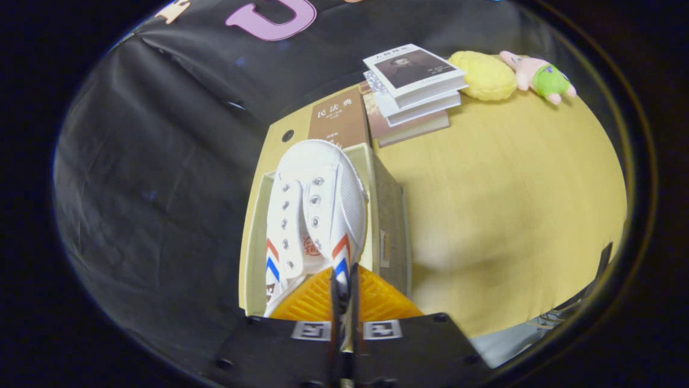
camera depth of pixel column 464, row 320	0.213 m
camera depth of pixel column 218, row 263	0.653 m
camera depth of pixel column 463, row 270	0.257 m
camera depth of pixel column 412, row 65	0.338 m
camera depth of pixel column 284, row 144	0.657 m
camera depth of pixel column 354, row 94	0.510 m
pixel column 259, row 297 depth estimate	0.244 m
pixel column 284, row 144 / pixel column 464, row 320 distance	0.747 m
